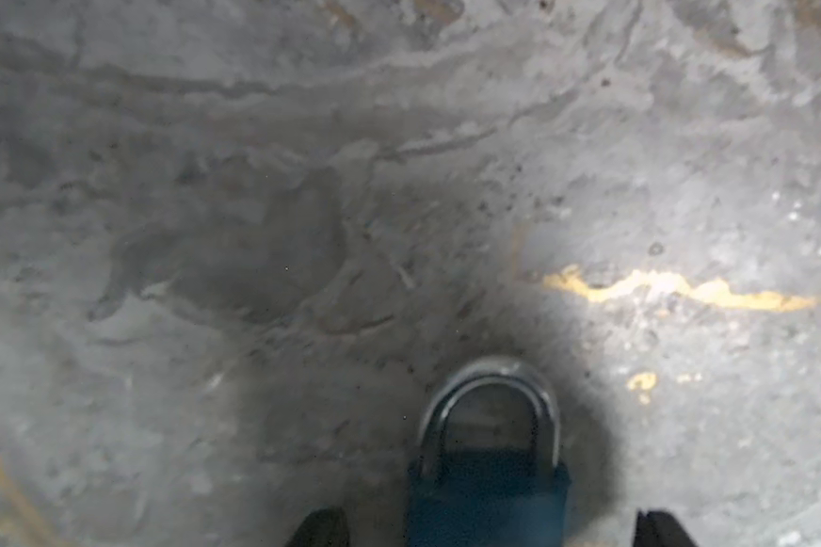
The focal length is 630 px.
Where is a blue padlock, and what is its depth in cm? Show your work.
Pixel: (486, 500)
Edge pixels: (408, 496), (566, 508)
Size in pixels = √((566 − 408)² + (508 − 496)²) = 158 px
Actual size ≈ 2.4 cm
Depth = focal length × actual size ÷ size in pixels = 630 × 2.4 ÷ 158 = 9.6 cm
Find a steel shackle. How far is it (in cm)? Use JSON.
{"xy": [492, 371], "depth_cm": 9.6}
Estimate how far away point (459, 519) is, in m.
0.092
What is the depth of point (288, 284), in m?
0.090
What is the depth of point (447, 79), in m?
0.087
